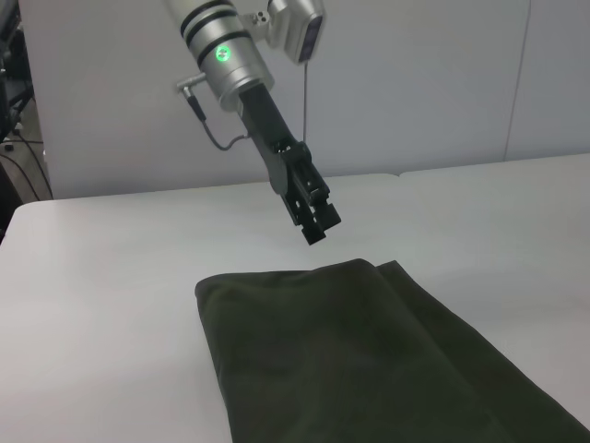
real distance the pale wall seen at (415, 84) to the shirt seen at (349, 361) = 603 mm
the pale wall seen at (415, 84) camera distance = 948 mm
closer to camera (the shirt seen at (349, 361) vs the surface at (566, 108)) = The shirt seen at (349, 361)
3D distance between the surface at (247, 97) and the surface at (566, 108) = 757 mm
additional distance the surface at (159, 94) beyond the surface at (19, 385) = 390 mm
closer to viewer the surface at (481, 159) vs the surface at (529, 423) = The surface at (529, 423)
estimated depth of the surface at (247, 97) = 516 mm
